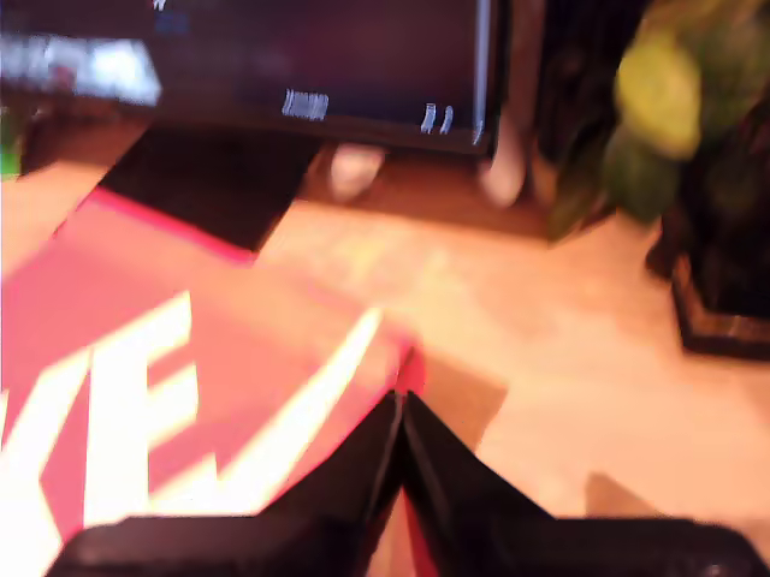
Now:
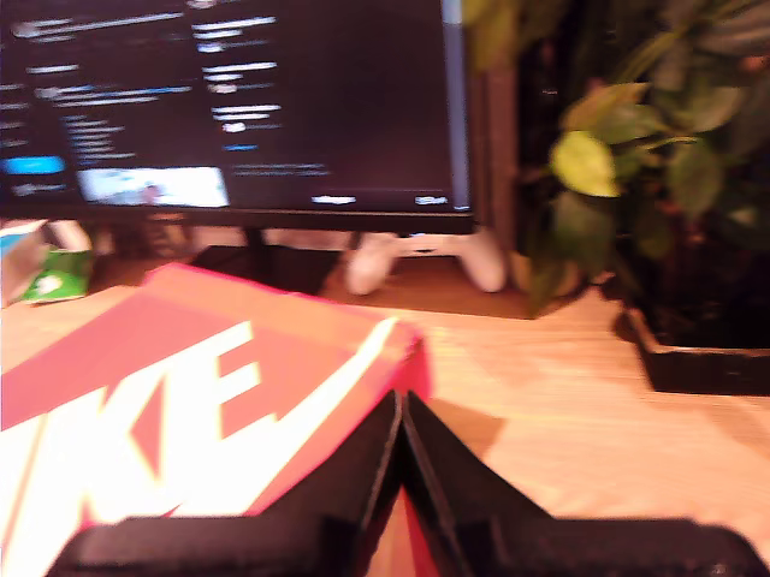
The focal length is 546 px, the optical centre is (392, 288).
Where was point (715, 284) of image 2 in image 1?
out of view
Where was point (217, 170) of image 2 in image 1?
[142, 44]
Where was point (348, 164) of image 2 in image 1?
[324, 53]
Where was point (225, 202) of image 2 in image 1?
[159, 91]
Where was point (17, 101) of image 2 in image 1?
out of view
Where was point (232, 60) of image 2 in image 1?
out of view
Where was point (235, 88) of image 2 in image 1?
out of view
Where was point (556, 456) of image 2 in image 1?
[565, 442]
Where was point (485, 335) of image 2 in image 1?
[492, 266]
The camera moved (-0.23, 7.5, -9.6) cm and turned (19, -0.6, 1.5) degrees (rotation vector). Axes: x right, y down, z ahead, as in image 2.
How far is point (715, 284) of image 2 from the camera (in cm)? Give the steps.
Same point in image 1: out of view, so can't triangulate
Depth by eye ~ 43.4 cm
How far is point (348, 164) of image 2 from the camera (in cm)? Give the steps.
Same point in image 1: (324, 53)
Lens distortion: small
Without the rotation = (324, 53) rotated by (-19, 0.6, -1.5) degrees = (332, 249)
Parallax in y = 249 - 164 = 85 px
Pixels from centre = 249 - 288 = -39 px
Depth = (focal length * move down - pixels from centre * move ahead) / parallax = (546 * 7.5 - (-39) * (-9.6)) / 85 = (4095 - 374.4) / 85 = 3720.6 / 85 = 43.8 cm
